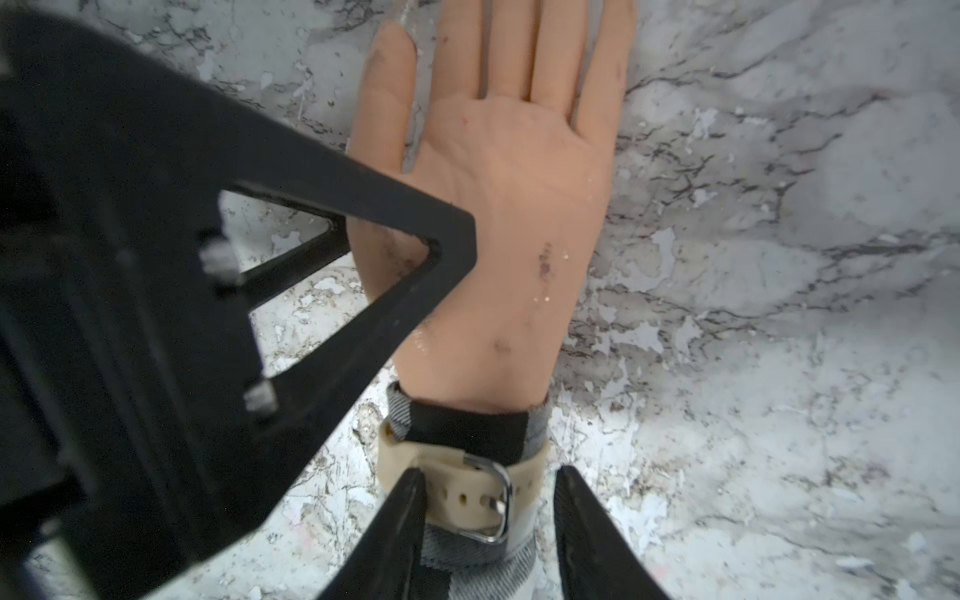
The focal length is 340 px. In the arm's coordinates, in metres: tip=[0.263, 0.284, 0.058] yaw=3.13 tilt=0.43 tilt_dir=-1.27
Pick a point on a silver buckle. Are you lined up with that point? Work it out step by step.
Silver buckle: pixel (498, 505)
Spot straight below the gripper: (484, 489)
Error right in the picture ≈ 0.004 m
Error up in the picture ≈ -0.001 m
Picture right, in the arm's axes = (cos(yaw), sin(yaw)) = (cos(3.13), sin(3.13)) = (-1.000, 0.012)
Picture up, in the arm's axes = (-sin(yaw), cos(yaw)) = (-0.012, -1.000)
Move = error right × picture right + error up × picture up = 0.004 × (-1.000, 0.012) + (-0.001) × (-0.012, -1.000) = (-0.004, 0.001) m
New position = tip + move = (0.263, 0.284) + (-0.004, 0.001) = (0.259, 0.285) m
Length of the move = √((-0.004)² + 0.001²) = 0.004 m
Lined up (within 0.02 m)? 0.004 < 0.02, so yes
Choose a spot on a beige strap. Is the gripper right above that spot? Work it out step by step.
Beige strap: pixel (461, 488)
Spot straight below the gripper: (484, 489)
Error right in the picture ≈ -0.006 m
Error up in the picture ≈ 0.003 m
Picture right, in the arm's axes = (cos(yaw), sin(yaw)) = (cos(3.13), sin(3.13)) = (-1.000, 0.012)
Picture up, in the arm's axes = (-sin(yaw), cos(yaw)) = (-0.012, -1.000)
Move = error right × picture right + error up × picture up = -0.006 × (-1.000, 0.012) + 0.003 × (-0.012, -1.000) = (0.006, -0.003) m
New position = tip + move = (0.263, 0.284) + (0.006, -0.003) = (0.269, 0.281) m
Length of the move = √(0.006² + (-0.003)²) = 0.007 m
Lined up (within 0.02 m)? 0.007 < 0.02, so yes
